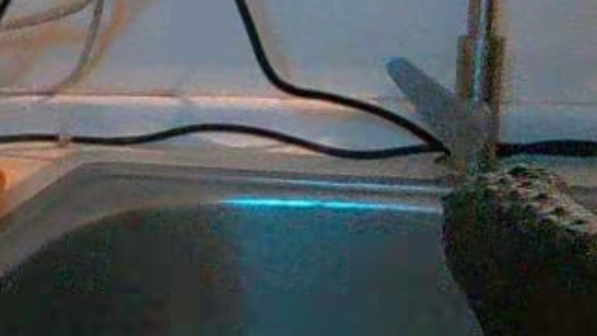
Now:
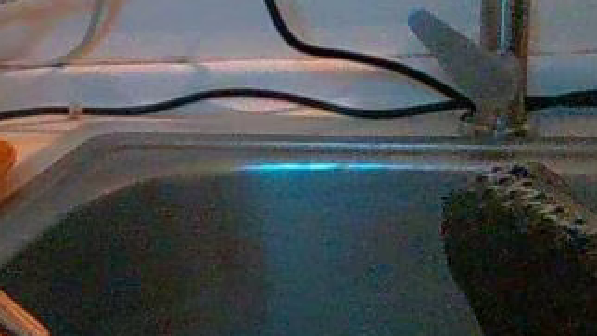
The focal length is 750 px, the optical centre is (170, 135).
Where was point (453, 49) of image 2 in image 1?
[429, 95]
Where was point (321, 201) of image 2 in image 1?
[298, 237]
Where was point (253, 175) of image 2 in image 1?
[233, 209]
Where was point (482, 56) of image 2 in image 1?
[457, 103]
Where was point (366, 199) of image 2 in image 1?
[341, 236]
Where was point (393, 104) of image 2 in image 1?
[372, 146]
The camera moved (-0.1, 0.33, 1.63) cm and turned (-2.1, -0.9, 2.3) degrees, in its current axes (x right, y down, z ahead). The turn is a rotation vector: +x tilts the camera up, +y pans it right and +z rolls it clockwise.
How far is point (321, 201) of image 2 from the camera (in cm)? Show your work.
Match in image 1: (298, 237)
Lens distortion: small
Without the rotation = (298, 237) rotated by (2.1, 0.9, -2.3) degrees = (313, 204)
Parallax in x = 313 - 321 = -8 px, too small to triangulate
Estimated depth ≈ 42.9 cm
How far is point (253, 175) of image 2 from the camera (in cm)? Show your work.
Match in image 1: (233, 209)
Lens distortion: small
Without the rotation = (233, 209) rotated by (2.1, 0.9, -2.3) degrees = (247, 179)
Parallax in x = 247 - 253 = -6 px, too small to triangulate
Estimated depth ≈ 43.7 cm
